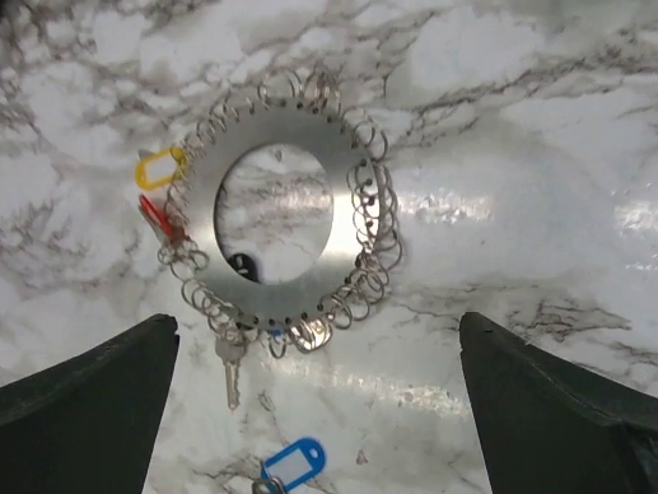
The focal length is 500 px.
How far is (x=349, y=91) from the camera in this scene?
28.7 cm

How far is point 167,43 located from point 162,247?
0.144 meters

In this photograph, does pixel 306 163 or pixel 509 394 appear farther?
pixel 306 163

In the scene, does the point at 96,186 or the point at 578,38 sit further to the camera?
the point at 96,186

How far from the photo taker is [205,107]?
0.336 m

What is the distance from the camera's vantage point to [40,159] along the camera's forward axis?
0.418 meters

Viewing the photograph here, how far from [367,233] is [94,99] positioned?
0.831ft

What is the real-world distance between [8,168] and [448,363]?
0.410 metres

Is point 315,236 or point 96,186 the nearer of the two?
point 315,236

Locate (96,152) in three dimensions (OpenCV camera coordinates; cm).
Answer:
(-17.9, -7.3, 38.6)

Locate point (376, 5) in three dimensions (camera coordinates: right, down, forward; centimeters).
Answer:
(2.6, -13.5, 28.0)

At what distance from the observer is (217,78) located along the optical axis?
1.091ft

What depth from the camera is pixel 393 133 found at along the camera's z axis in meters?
0.273

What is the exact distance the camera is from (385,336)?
0.894ft

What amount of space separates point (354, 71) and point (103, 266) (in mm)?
237

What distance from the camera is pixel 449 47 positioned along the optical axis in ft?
0.854

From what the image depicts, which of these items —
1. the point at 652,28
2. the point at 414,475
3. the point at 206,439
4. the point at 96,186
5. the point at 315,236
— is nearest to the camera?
the point at 652,28

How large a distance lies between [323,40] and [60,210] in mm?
257

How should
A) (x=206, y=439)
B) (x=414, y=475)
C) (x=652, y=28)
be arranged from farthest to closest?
(x=206, y=439), (x=414, y=475), (x=652, y=28)

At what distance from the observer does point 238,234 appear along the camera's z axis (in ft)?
1.053

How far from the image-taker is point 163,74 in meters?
0.355

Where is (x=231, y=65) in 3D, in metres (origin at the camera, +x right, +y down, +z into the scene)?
(-0.064, -0.118, 0.327)

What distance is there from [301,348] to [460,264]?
107 mm
